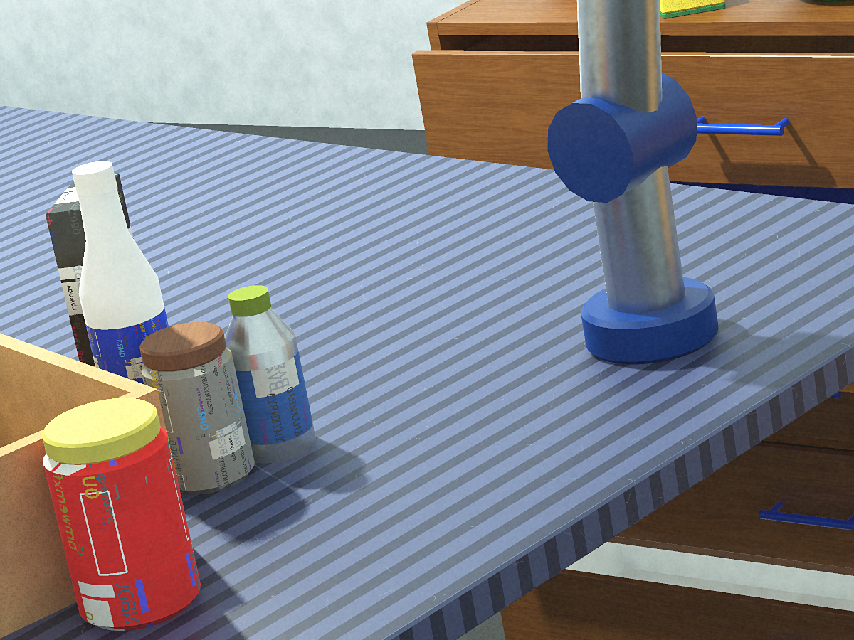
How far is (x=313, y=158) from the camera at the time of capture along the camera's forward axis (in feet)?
8.53

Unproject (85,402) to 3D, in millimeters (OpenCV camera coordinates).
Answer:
(-240, 58, 1761)

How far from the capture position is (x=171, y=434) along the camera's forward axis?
180.5 centimetres

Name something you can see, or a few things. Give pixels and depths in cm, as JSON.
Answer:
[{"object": "bottle", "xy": [269, 377], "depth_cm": 183.3}]

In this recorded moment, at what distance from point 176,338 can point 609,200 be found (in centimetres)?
34.2

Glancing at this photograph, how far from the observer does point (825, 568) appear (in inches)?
117.34

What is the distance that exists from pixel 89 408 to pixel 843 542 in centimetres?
149.0

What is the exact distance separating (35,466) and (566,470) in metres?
0.37

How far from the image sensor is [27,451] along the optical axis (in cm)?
164.3

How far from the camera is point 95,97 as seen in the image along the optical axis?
6234mm

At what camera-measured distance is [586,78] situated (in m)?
1.87

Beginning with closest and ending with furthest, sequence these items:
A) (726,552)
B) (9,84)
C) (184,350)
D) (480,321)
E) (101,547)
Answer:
(101,547) → (184,350) → (480,321) → (726,552) → (9,84)

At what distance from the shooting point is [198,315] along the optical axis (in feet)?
7.21

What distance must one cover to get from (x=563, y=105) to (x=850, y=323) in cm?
97.6

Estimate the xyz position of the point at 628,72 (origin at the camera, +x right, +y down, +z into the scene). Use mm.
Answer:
(149, -183, 1849)

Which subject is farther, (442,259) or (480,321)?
(442,259)

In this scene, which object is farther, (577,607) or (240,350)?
(577,607)

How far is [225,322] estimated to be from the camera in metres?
2.17
